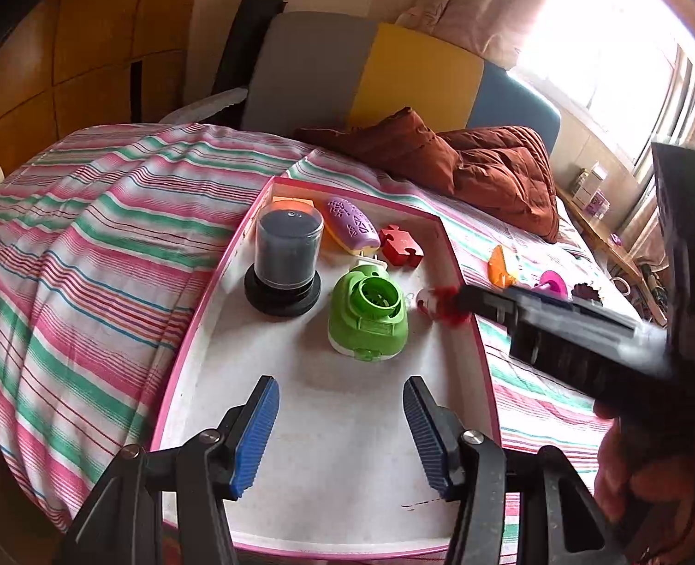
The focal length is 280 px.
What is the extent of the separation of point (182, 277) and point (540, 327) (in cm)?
23.0

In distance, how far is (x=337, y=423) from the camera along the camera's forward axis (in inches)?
5.96

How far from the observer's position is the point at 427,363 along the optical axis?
19.5cm

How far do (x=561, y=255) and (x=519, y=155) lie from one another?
9.40 inches

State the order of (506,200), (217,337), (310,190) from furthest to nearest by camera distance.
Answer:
(506,200) → (310,190) → (217,337)

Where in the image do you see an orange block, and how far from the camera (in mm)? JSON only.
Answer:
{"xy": [504, 264], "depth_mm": 294}

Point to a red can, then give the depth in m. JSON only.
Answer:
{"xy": [439, 303], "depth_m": 0.209}

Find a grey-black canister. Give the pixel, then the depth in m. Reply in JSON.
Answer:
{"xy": [287, 255], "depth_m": 0.166}

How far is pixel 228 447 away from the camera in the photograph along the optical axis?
67mm

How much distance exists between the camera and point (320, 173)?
360 millimetres

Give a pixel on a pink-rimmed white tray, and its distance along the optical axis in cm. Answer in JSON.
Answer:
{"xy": [431, 360], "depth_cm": 19.9}

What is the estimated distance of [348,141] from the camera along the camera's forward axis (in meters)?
0.404

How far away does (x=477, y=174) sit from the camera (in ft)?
1.347

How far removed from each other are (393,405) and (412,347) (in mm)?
49

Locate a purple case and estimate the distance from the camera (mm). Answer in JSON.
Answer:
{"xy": [351, 225], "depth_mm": 243}

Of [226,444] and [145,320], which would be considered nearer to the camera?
[226,444]

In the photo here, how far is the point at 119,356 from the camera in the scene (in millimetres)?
139

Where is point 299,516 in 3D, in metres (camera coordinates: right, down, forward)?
(-0.024, 0.120, 0.108)

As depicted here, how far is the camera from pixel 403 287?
245mm

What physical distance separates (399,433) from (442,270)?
0.160 m

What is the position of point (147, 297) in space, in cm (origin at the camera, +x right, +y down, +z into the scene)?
(-15.3, 0.8, 17.8)
